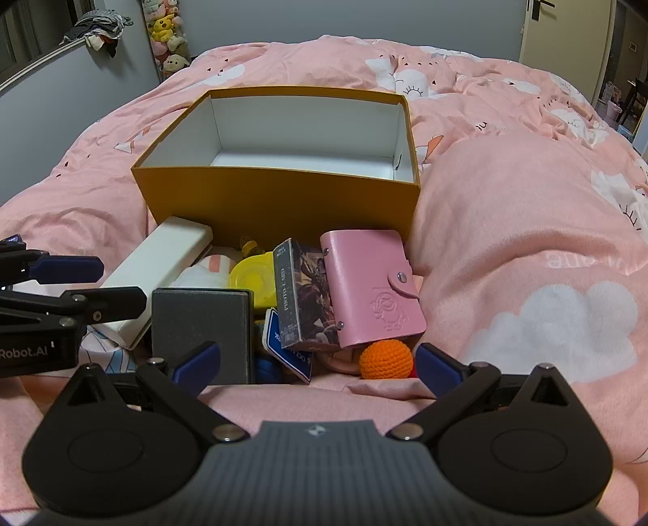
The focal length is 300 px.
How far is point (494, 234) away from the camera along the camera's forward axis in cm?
21.5

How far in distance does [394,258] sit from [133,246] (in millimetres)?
306

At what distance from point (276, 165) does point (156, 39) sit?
206.9cm

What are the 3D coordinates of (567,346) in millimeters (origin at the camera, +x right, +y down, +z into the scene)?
(151, 44, 134)

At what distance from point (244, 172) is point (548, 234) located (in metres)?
0.271

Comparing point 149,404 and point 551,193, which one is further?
point 551,193

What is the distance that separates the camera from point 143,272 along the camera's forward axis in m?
0.258

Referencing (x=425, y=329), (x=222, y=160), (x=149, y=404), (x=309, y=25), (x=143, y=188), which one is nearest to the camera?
(x=149, y=404)

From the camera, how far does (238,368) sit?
0.191m

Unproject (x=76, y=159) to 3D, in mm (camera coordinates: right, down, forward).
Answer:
(-572, -268, 506)

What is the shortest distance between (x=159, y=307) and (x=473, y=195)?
0.934 feet

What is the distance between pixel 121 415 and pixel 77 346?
6.9 centimetres

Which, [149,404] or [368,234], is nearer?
[149,404]

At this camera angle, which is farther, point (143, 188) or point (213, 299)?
point (143, 188)

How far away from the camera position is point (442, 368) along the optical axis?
0.104 metres

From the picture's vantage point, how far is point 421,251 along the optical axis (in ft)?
0.955

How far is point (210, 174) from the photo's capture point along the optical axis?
0.276 meters

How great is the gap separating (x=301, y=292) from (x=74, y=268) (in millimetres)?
170

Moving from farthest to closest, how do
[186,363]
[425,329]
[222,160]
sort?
[222,160]
[425,329]
[186,363]

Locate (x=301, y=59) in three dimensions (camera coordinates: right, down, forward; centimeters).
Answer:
(-3.9, -47.7, 55.4)

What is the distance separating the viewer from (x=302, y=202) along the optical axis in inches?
11.38

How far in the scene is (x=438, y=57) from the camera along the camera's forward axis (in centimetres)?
73.2

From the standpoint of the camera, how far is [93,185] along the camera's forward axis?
1.088 ft
